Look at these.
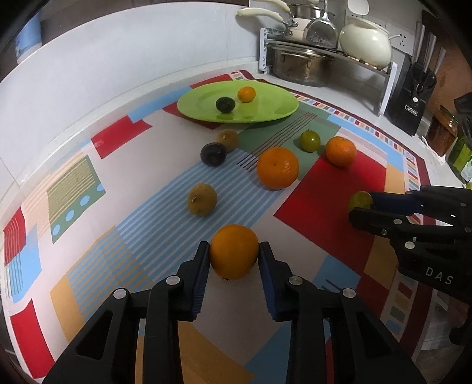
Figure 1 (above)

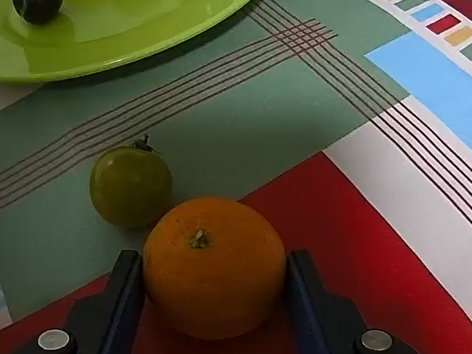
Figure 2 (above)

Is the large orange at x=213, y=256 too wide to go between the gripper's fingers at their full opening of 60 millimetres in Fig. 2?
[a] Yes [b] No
b

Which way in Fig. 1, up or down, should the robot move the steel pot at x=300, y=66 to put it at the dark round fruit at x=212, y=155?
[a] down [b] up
a

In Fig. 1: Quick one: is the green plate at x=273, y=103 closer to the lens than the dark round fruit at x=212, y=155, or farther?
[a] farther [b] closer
a

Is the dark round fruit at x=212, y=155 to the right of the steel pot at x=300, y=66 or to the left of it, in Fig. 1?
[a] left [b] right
a

